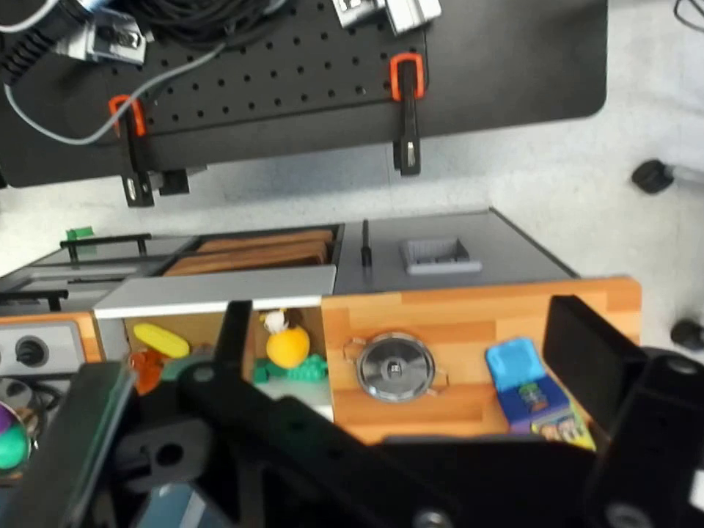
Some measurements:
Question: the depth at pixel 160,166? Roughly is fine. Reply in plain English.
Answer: As far as I can tell, pixel 160,166 is 0.53 metres from the camera.

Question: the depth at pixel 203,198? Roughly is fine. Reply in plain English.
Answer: As far as I can tell, pixel 203,198 is 1.26 metres from the camera.

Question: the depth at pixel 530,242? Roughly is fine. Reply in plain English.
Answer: As far as I can tell, pixel 530,242 is 0.95 metres from the camera.

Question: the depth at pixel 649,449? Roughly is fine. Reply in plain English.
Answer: As far as I can tell, pixel 649,449 is 0.09 metres from the camera.

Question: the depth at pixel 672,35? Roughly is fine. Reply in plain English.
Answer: As far as I can tell, pixel 672,35 is 1.13 metres from the camera.

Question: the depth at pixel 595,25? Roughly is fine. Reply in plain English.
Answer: As far as I can tell, pixel 595,25 is 0.48 metres from the camera.

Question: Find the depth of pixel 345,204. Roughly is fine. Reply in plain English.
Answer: The scene depth at pixel 345,204 is 1.25 metres.

